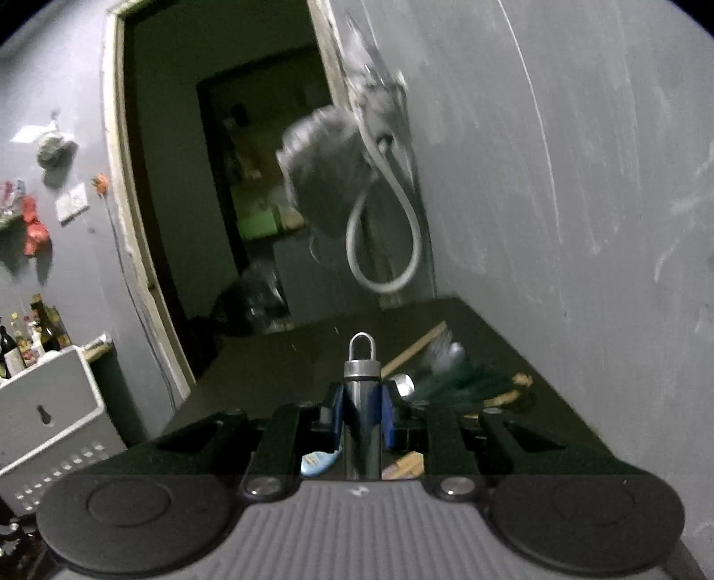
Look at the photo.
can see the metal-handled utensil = Yes.
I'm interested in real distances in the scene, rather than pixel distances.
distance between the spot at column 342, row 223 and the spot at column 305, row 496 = 28 in.
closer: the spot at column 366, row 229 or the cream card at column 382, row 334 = Not found.
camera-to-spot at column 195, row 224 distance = 72 in.
